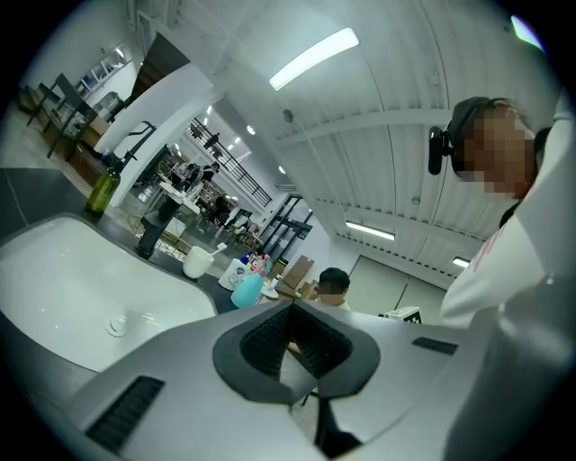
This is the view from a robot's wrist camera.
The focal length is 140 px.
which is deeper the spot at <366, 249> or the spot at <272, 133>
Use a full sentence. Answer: Looking at the spot at <366, 249> and the spot at <272, 133>, the one further back is the spot at <366, 249>.
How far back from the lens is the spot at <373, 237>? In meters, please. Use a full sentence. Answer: Relative to the camera, the spot at <373, 237> sits at a depth of 3.47 m.
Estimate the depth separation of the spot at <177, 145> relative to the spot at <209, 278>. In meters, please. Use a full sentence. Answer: Along the optical axis, the spot at <177, 145> lies beyond the spot at <209, 278> by 4.06 m.
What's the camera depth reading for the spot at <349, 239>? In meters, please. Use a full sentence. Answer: Measured from the camera, the spot at <349, 239> is 4.59 m away.
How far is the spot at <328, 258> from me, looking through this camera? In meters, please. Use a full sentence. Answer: Seen from the camera, the spot at <328, 258> lies at a depth of 4.63 m.
